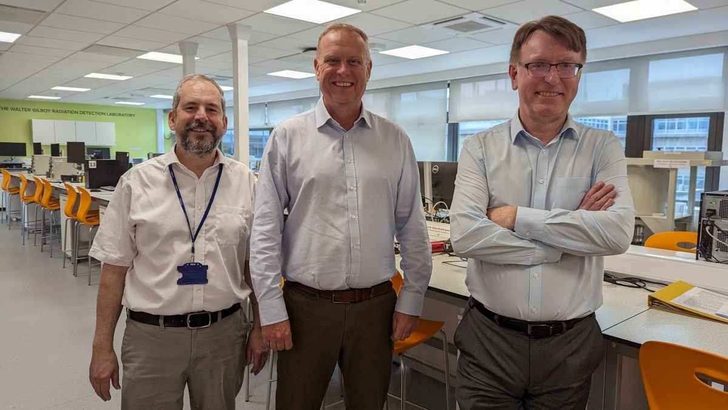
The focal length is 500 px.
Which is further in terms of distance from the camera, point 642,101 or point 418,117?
point 418,117

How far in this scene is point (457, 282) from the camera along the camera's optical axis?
2.21 meters

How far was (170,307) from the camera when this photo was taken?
159 centimetres

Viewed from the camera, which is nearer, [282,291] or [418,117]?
[282,291]

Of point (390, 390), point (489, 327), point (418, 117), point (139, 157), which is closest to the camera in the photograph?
point (489, 327)

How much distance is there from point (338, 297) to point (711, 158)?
488cm

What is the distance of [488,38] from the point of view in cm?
627

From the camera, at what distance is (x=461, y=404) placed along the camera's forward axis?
155 cm

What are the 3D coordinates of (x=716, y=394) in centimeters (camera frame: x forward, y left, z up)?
(132, -94, -50)

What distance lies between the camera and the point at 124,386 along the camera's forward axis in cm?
159

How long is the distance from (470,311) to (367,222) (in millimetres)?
438

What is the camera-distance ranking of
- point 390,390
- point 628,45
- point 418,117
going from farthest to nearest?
point 418,117 > point 628,45 > point 390,390

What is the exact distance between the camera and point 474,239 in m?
1.49

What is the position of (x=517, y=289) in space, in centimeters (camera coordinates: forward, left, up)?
(145, -45, -25)

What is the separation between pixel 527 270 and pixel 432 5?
4.01 m

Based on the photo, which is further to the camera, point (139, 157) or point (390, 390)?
point (139, 157)

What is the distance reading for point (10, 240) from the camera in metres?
7.64

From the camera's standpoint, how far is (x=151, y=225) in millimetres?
1596

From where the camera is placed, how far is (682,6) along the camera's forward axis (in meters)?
4.84

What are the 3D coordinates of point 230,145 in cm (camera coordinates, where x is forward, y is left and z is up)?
(1525, 409, 183)

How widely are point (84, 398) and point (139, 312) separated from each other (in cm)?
166

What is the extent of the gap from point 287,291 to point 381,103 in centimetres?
884

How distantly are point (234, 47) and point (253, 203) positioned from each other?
4.87m
